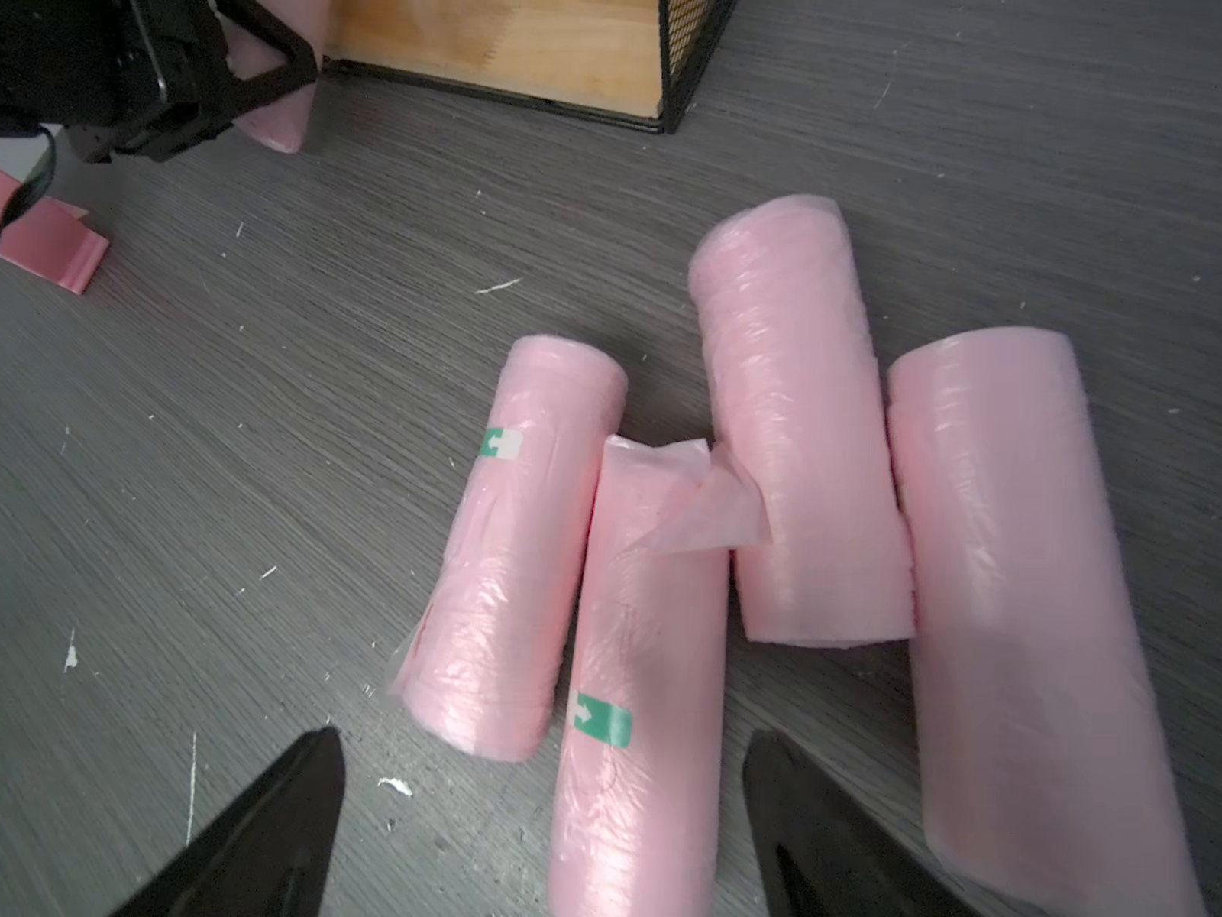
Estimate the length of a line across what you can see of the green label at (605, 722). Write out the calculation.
Physical size ≈ 1.7 cm
Edge pixels: (577, 712), (630, 732)
Size in the image = √((630 − 577)² + (732 − 712)²) = 57 px
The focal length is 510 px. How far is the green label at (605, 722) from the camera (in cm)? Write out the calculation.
Depth = focal length × physical size / size in the image = 510 × 1.7 / 57 = 15.2 cm
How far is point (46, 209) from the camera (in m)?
0.317
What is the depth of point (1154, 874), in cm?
11.4
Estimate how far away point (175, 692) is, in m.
0.253
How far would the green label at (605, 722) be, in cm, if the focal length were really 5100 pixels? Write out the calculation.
Depth = focal length × physical size / size in the image = 5100 × 1.7 / 57 = 152.1 cm
